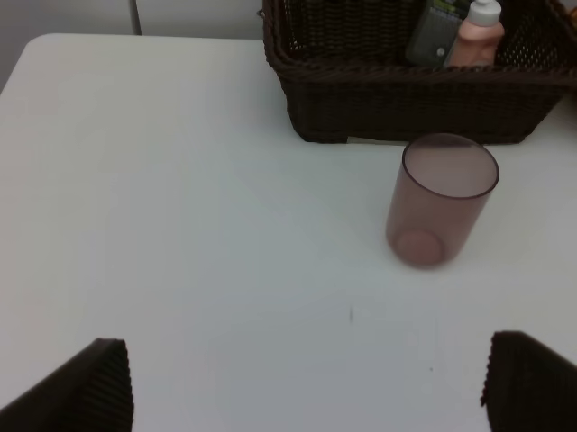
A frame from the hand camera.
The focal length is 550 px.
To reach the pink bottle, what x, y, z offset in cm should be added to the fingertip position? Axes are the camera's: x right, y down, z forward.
(16.4, -19.7, 36.8)

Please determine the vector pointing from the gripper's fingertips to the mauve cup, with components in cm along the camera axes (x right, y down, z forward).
(11.6, -6.1, 30.1)

